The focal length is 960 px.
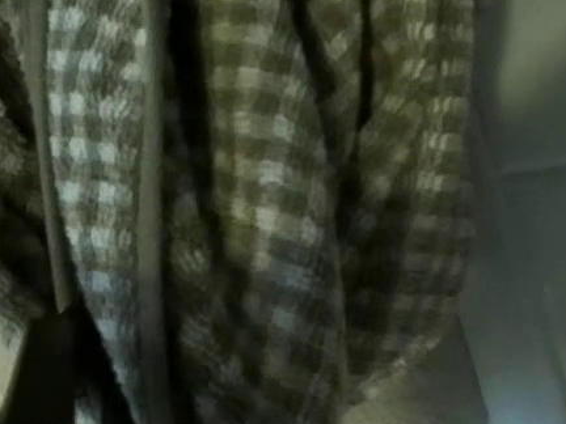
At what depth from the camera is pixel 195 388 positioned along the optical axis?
17.5 centimetres

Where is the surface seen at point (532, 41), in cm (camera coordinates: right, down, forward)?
(7.9, -5.5, 32.4)

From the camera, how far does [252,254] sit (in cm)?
17.9

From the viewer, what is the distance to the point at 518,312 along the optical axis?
0.942 ft

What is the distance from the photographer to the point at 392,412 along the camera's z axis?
0.286 metres

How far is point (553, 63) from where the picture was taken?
1.052 feet

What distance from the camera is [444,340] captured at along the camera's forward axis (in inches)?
11.73

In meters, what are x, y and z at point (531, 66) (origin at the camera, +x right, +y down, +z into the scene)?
(0.077, -0.046, 0.319)

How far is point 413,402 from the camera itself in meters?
0.288

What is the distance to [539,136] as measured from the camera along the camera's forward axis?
0.309 meters

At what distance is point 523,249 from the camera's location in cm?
29.3
